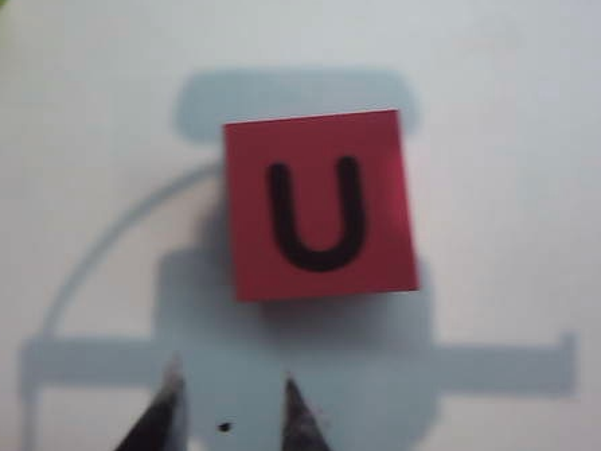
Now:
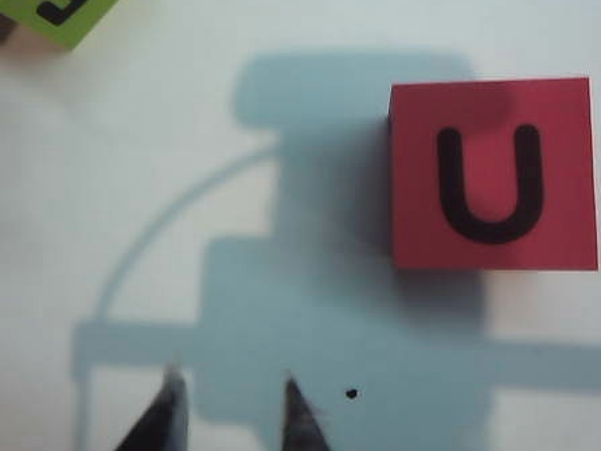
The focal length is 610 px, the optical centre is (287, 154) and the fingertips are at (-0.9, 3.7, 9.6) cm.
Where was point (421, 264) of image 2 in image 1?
[260, 296]
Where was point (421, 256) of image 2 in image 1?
[259, 288]
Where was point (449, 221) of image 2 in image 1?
[285, 253]
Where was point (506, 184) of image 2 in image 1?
[332, 215]
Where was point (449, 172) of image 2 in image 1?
[280, 206]
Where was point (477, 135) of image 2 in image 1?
[303, 169]
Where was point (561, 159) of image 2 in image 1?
[378, 188]
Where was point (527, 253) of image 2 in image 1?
[354, 279]
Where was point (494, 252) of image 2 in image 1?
[325, 279]
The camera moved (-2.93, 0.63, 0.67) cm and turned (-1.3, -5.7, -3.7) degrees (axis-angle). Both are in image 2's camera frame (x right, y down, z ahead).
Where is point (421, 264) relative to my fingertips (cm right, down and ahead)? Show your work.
Same point in image 1: (260, 296)
Lens distortion: small
Without the rotation = (260, 296) rotated by (1.3, 5.7, 3.7) degrees = (312, 281)
Parallax in x = 312 - 421 = -109 px
Pixels from centre = 312 - 287 = 25 px
Depth = (focal length * move right - pixels from centre * move ahead) / parallax = (610 * (-2.93) - 25 * 0.67) / (-109) = (-1787.3 - 16.75) / (-109) = -1804.05 / (-109) = 16.6 cm
Right of the camera = (x - centre x) * depth / focal length = (421 - 287) * 16.6 / 610 = 3.6 cm
Down from the camera = (y - centre y) * depth / focal length = (264 - 154) * 16.6 / 610 = 3.0 cm
From the fingertips = (right, down, depth) - fingertips = (3.6, 3.0, 16.6) - (-0.9, 3.7, 9.6) = (4.5, -0.7, 7.0) cm
Between the fingers? no
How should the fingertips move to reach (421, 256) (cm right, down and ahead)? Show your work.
Same point in image 1: (259, 288)
Lens distortion: small
Without the rotation = (259, 288) rotated by (1.3, 5.7, 3.7) degrees = (312, 273)
Parallax in x = 312 - 421 = -109 px
Pixels from centre = 312 - 287 = 25 px
Depth = (focal length * move right - pixels from centre * move ahead) / parallax = (610 * (-2.93) - 25 * 0.67) / (-109) = (-1787.3 - 16.75) / (-109) = -1804.05 / (-109) = 16.6 cm
Right of the camera = (x - centre x) * depth / focal length = (421 - 287) * 16.6 / 610 = 3.6 cm
Down from the camera = (y - centre y) * depth / focal length = (256 - 154) * 16.6 / 610 = 2.8 cm
From the fingertips = (right, down, depth) - fingertips = (3.6, 2.8, 16.6) - (-0.9, 3.7, 9.6) = (4.5, -0.9, 7.0) cm
Between the fingers? no
